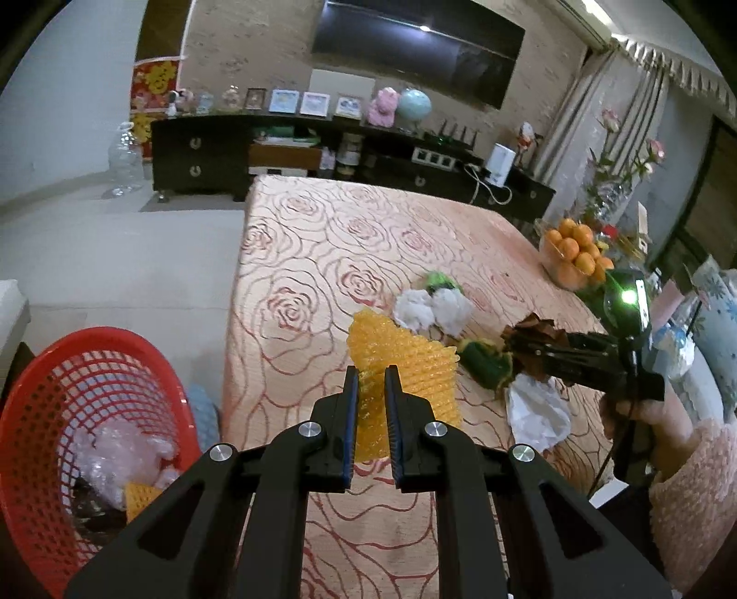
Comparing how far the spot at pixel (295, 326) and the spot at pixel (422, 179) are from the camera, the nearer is the spot at pixel (295, 326).
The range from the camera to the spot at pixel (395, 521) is 16.5 cm.
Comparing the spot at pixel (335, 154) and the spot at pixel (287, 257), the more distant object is the spot at pixel (335, 154).
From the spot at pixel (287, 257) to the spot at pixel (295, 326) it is 11.7 cm.
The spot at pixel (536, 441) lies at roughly 22.1 cm from the camera.
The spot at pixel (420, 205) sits 61.2 cm from the camera.
